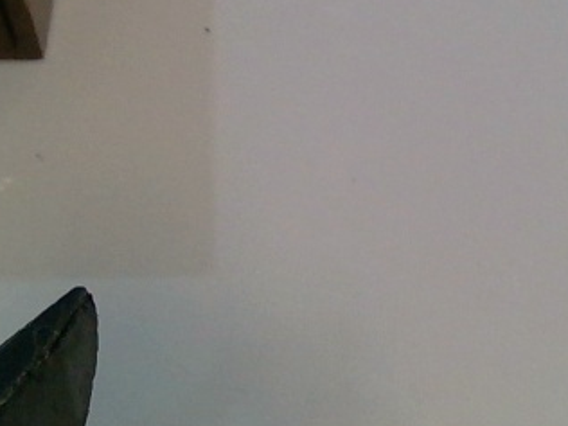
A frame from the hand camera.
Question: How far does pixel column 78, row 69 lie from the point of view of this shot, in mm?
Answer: I'd estimate 437 millimetres.

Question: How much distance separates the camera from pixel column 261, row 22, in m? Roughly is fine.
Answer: Depth: 0.47 metres.

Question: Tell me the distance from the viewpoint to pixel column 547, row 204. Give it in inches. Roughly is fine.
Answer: Roughly 17 inches from the viewpoint.

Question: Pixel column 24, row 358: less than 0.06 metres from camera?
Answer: No

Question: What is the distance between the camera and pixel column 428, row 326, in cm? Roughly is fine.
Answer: Depth: 39 centimetres.

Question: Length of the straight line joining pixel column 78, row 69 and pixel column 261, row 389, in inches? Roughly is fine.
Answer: Around 9 inches, point to point.

